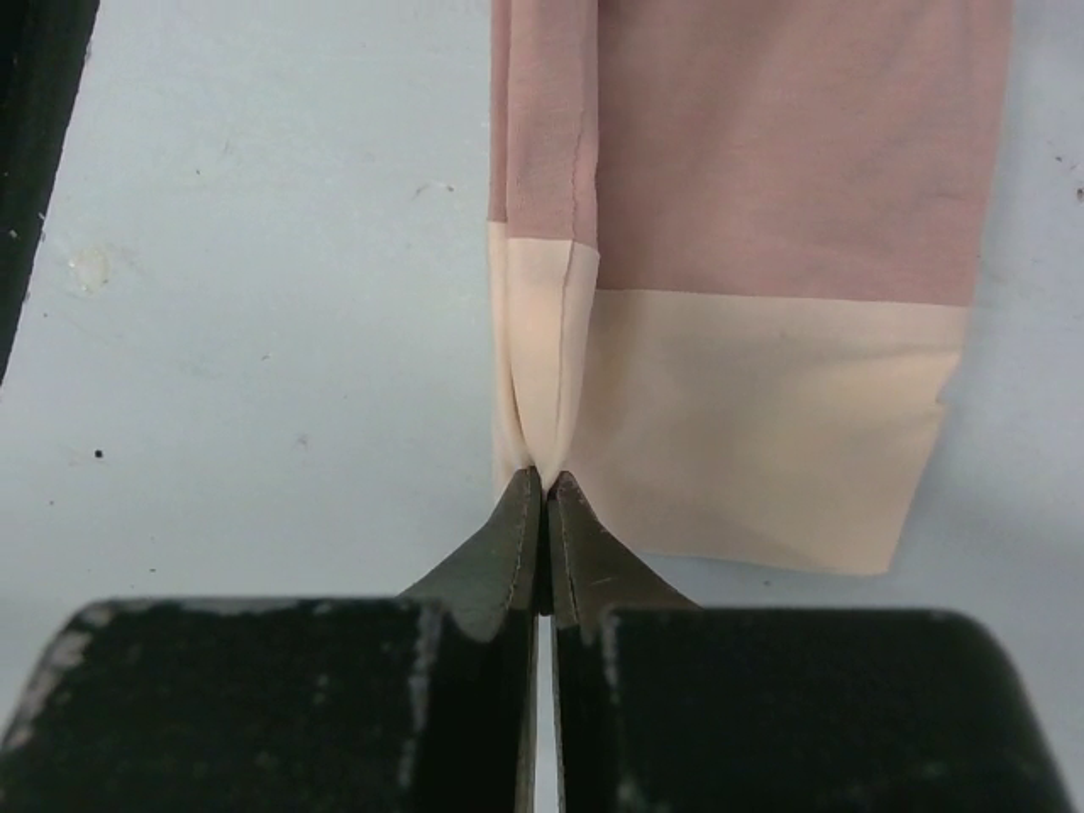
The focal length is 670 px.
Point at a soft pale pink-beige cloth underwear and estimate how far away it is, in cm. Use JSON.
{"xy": [739, 193], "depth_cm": 15.6}
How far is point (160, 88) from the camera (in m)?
0.17
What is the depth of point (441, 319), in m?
0.17
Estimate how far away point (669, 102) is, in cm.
15.3
